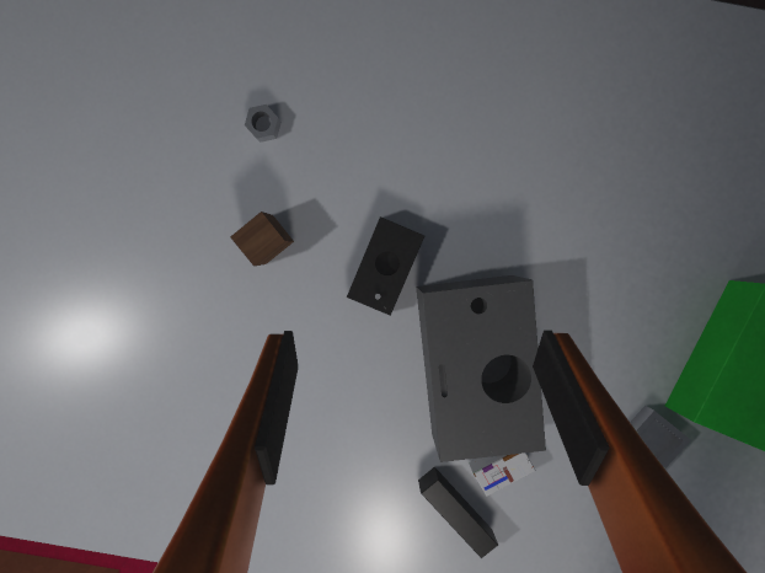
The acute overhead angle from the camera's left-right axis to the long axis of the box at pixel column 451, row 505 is 49°.
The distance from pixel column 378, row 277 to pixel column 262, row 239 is 10 cm.
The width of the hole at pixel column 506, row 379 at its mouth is 4 cm.
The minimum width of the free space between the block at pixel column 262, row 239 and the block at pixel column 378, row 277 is 6 cm.
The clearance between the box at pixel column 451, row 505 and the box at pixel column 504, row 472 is 2 cm.
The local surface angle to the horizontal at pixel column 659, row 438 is 0°.
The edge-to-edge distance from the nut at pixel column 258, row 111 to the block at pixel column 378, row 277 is 11 cm.
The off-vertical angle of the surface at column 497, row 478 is 90°.
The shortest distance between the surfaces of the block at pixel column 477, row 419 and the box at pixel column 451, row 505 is 3 cm.
